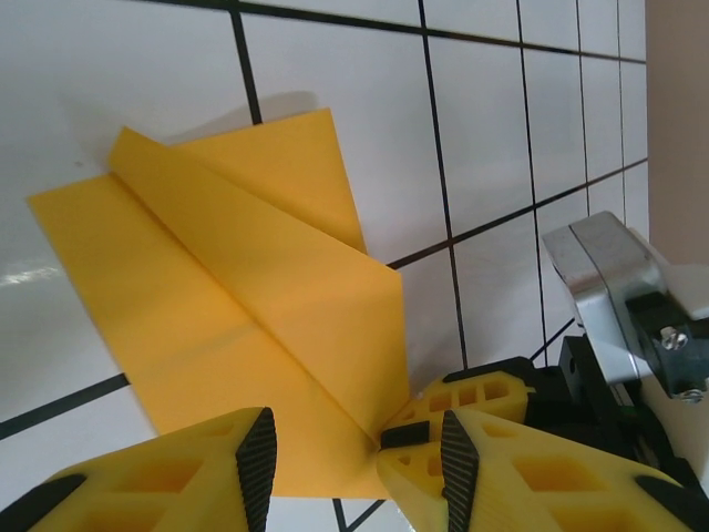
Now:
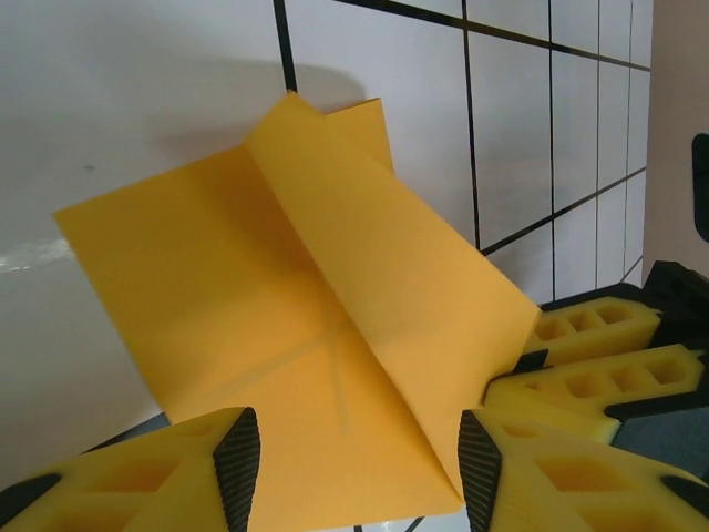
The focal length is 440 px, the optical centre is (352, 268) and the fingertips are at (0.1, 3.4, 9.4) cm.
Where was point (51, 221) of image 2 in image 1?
[24, 203]
